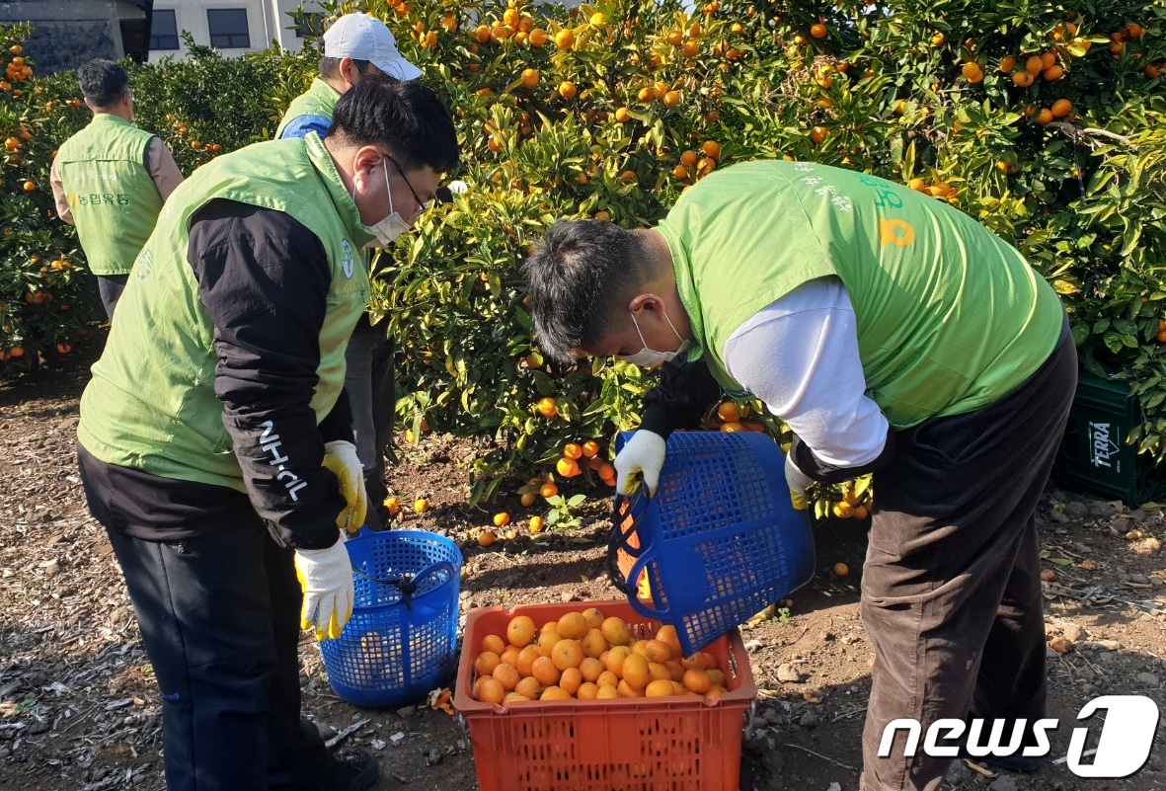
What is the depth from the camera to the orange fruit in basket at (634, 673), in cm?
256.2
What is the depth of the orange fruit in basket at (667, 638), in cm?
280.3
